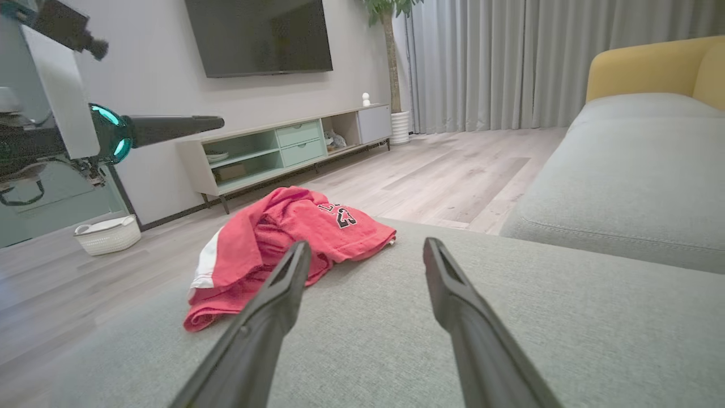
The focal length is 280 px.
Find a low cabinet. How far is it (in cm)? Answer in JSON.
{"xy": [282, 151], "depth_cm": 214.2}
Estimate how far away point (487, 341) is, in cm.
6.6
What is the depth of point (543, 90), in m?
2.918
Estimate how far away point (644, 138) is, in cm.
72.8
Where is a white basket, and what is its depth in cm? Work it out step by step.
Location: (107, 236)
Opposite edges: (104, 220), (111, 253)
Apparent span = sqrt((111 - 104)^2 + (253 - 220)^2) = 34 px
Actual span: about 19.5 cm
Depth = focal length * actual span / apparent span = 280 * 19.5 / 34 = 160.6 cm
